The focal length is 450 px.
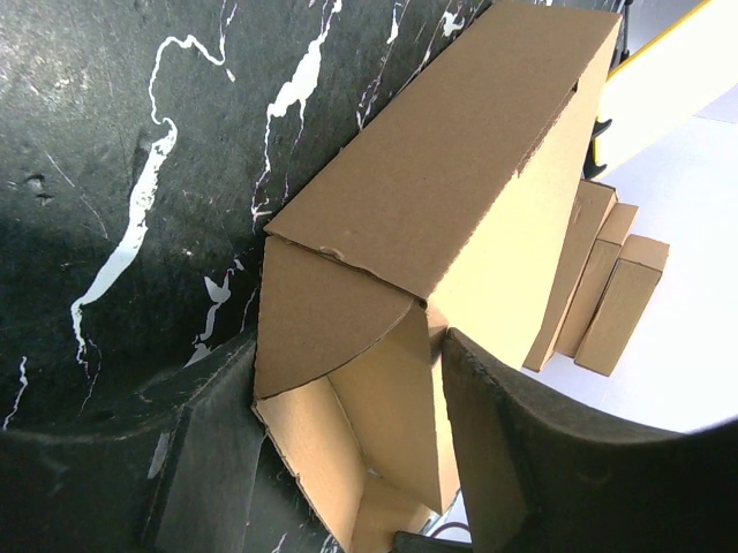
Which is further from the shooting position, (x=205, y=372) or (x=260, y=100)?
(x=260, y=100)

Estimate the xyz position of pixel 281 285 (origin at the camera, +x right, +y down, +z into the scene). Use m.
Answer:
(-0.023, 0.002, 0.134)

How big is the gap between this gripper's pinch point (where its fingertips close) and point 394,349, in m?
0.015

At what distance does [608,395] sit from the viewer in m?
0.752

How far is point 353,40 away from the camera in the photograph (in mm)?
151

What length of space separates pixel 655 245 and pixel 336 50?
0.597 m

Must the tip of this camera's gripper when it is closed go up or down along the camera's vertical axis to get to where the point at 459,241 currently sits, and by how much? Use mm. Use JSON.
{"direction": "up", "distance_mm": 30}

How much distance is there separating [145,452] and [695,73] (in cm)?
62.6

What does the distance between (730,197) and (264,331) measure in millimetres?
876

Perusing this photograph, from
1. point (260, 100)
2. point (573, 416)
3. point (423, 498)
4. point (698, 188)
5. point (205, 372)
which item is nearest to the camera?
point (573, 416)

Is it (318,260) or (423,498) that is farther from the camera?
(423,498)

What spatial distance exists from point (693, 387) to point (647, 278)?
0.921 feet

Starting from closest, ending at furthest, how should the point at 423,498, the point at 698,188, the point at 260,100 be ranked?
the point at 260,100, the point at 423,498, the point at 698,188

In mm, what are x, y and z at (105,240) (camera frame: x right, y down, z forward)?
(-60, -9, 105)

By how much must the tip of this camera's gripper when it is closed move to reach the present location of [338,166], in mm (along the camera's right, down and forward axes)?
(-6, -58, 8)

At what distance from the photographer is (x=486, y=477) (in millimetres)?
93

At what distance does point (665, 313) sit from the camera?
734 millimetres

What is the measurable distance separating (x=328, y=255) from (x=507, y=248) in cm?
8.0

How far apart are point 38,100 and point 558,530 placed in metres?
0.115

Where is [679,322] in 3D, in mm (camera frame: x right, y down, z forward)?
(519, 69, 725)

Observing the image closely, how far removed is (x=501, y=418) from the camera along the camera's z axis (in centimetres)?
8.2

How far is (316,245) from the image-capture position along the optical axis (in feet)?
0.448

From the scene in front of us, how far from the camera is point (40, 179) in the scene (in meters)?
0.090

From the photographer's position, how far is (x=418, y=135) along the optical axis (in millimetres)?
161

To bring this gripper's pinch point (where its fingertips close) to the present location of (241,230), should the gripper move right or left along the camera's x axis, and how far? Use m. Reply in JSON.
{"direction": "left", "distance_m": 0.035}

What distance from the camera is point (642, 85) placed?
443 mm
